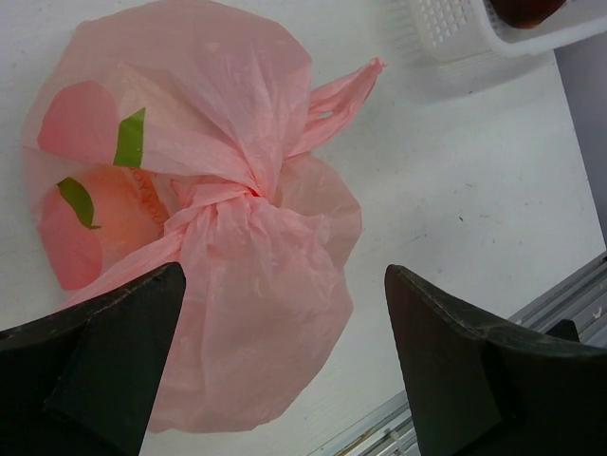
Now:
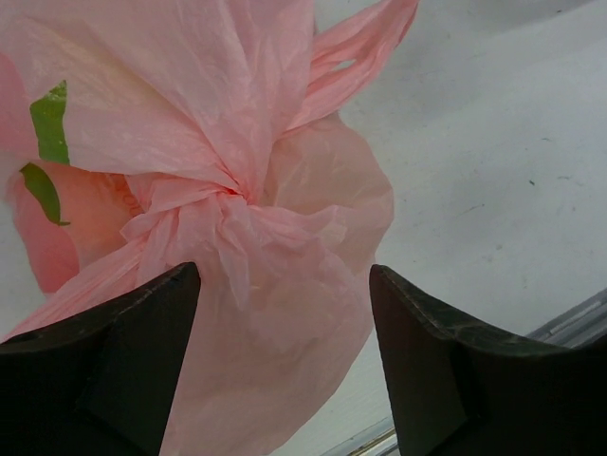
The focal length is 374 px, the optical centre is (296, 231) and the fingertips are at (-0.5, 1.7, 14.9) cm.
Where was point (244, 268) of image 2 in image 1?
[268, 248]
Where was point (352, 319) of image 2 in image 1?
[336, 302]
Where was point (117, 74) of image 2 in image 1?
[181, 106]
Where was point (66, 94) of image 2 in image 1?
[144, 117]
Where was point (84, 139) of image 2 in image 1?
[159, 147]
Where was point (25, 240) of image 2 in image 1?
[46, 246]
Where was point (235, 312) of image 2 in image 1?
[261, 281]
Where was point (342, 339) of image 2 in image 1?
[330, 317]
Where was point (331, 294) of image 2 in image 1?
[323, 278]
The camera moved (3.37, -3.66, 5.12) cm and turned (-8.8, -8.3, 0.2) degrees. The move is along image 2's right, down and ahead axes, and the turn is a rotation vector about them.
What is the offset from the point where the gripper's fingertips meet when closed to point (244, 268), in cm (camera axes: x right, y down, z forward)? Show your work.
Same point in image 1: (268, 248)
Lens distortion: small
With the camera's turn undone = (268, 248) rotated by (8.8, 8.3, -0.2) degrees = (322, 190)
Parallax in x = 322 - 244 = 78 px
Pixels from centre = 322 - 296 = 26 px
Depth = (focal length * move right - pixels from centre * move ahead) / parallax = (374 * 3.37 - 26 * 5.12) / 78 = (1260.38 - 133.12) / 78 = 1127.26 / 78 = 14.5 cm
Right of the camera = (x - centre x) * depth / focal length = (244 - 296) * 14.5 / 374 = -2.0 cm
Down from the camera = (y - centre y) * depth / focal length = (268 - 231) * 14.5 / 374 = 1.4 cm
Offset = (right, down, depth) - fingertips = (-2.0, 1.4, 14.5) - (-0.5, 1.7, 14.9) = (-1.5, -0.3, -0.4) cm
Between the fingers? yes
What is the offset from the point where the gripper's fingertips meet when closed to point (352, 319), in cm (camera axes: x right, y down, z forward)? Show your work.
Same point in image 1: (336, 302)
Lens distortion: small
With the camera's turn undone = (336, 302) rotated by (8.8, 8.3, -0.2) degrees = (391, 244)
Parallax in y = 244 - 319 = -75 px
Pixels from centre = 244 - 231 = 13 px
Depth = (focal length * move down - pixels from centre * move ahead) / parallax = (374 * (-3.66) - 13 * 5.12) / (-75) = (-1368.84 - 66.56) / (-75) = -1435.4 / (-75) = 19.1 cm
Right of the camera = (x - centre x) * depth / focal length = (352 - 296) * 19.1 / 374 = 2.9 cm
Down from the camera = (y - centre y) * depth / focal length = (319 - 231) * 19.1 / 374 = 4.5 cm
Offset = (right, down, depth) - fingertips = (2.9, 4.5, 19.1) - (-0.5, 1.7, 14.9) = (3.4, 2.8, 4.2) cm
Between the fingers? no
